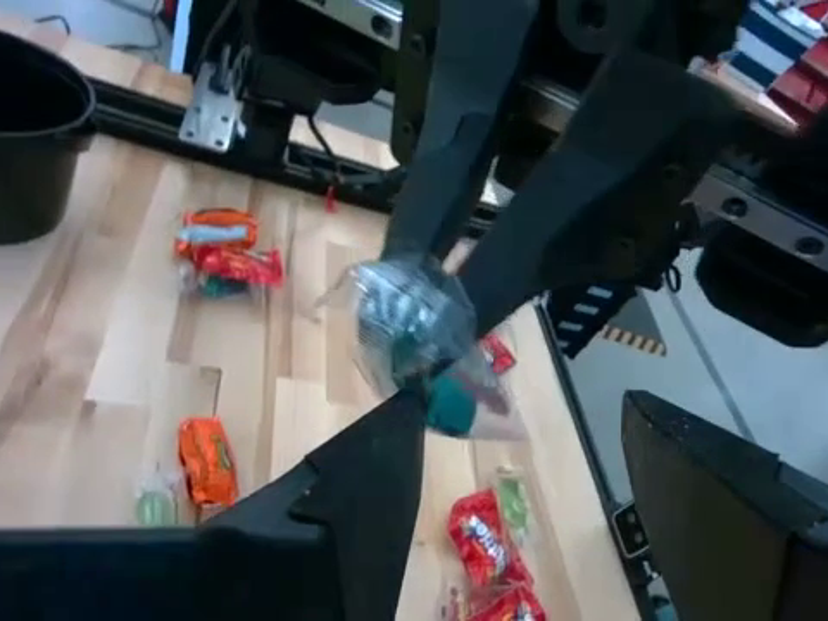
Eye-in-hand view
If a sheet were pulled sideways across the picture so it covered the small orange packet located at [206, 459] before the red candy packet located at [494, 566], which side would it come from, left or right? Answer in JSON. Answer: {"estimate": "left"}
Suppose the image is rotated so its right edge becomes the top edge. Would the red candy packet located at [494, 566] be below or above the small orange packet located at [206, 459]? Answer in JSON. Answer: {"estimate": "above"}
